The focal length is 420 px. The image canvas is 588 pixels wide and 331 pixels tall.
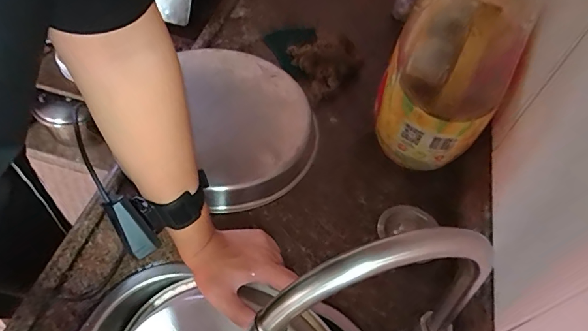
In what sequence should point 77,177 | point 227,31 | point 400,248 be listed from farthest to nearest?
point 77,177, point 227,31, point 400,248

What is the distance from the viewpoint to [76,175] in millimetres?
1446

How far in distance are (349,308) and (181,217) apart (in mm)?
233

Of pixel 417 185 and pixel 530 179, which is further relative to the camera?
pixel 417 185

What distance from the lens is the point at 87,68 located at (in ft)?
1.076

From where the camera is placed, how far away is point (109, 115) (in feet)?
1.173

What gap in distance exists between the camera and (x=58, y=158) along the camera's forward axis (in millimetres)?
1381

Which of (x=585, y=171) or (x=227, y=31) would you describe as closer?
(x=585, y=171)

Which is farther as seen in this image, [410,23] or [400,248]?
[410,23]

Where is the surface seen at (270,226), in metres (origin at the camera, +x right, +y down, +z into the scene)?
(-0.032, 0.081, 0.552)

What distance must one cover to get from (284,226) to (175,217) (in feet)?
0.558

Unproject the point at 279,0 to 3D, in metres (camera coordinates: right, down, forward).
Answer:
(-0.031, -0.336, 0.889)

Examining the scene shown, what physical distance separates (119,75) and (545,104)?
0.452m

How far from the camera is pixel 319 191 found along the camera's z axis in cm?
59.8

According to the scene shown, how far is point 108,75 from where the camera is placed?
0.334 metres

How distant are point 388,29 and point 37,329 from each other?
0.841m

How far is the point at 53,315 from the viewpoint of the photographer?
0.441 m

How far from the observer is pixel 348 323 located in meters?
0.490

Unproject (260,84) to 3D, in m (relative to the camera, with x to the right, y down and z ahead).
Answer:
(-0.052, -0.124, 0.658)

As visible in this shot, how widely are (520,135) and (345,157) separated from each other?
0.228 m

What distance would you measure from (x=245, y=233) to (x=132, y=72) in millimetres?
236

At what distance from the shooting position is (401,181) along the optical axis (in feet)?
2.045

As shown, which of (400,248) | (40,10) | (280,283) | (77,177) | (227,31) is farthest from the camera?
(77,177)
